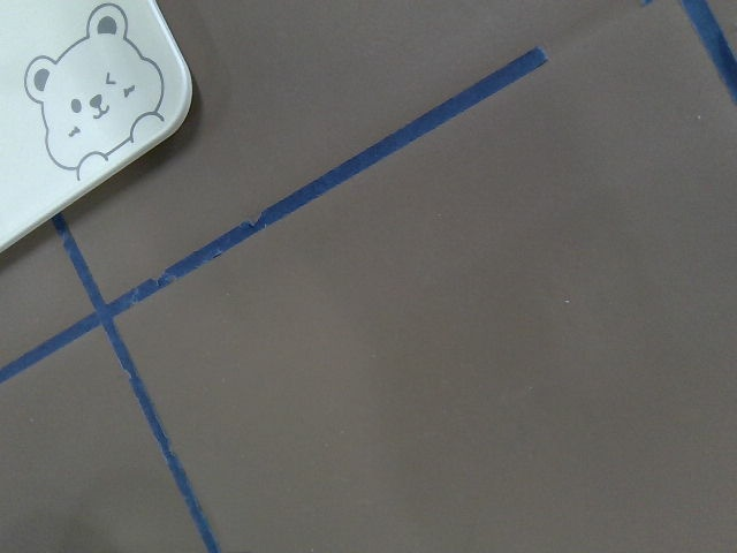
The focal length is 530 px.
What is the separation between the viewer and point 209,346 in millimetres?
352

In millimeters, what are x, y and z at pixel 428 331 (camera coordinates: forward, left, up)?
(313, -35, -33)

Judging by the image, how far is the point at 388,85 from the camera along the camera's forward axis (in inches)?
12.13

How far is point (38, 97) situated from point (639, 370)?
1.390 feet

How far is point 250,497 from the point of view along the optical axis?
0.353 meters

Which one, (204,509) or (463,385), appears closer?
(463,385)

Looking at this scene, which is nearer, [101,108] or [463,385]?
[463,385]

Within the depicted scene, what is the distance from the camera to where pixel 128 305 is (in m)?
0.366

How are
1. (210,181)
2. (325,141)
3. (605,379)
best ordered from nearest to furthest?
1. (605,379)
2. (325,141)
3. (210,181)

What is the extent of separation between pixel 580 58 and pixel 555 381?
0.573 ft

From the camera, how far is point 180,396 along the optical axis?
361mm

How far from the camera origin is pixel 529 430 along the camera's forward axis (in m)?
0.302

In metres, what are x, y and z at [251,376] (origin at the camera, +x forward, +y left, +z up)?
(0.346, 0.077, -0.066)

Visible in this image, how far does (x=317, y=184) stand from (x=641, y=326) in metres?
0.199

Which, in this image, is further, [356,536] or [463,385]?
[356,536]

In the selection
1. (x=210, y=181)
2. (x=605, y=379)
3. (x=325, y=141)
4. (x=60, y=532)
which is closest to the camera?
(x=605, y=379)

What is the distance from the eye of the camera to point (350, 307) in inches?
12.78

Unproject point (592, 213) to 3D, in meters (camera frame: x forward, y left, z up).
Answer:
(0.285, -0.119, 0.033)

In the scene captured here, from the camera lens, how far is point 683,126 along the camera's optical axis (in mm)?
270

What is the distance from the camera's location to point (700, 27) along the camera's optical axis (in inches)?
10.43

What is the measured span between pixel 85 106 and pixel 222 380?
0.208 metres

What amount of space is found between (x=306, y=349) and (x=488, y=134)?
0.168 meters
